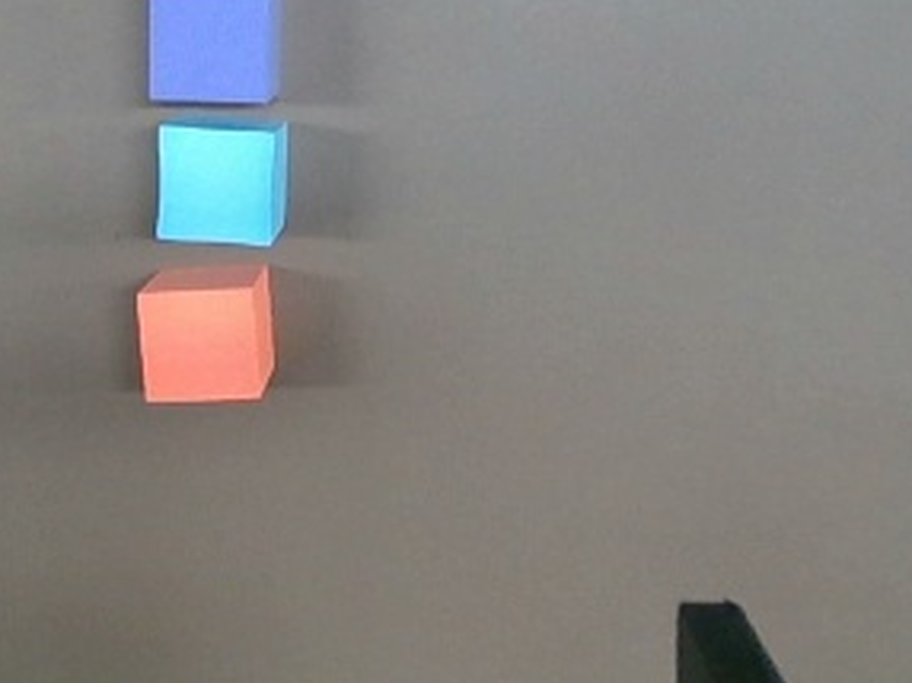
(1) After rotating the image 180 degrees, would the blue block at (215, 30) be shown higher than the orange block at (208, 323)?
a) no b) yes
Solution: a
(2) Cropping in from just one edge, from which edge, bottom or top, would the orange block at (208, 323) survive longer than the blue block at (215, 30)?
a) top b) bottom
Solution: a
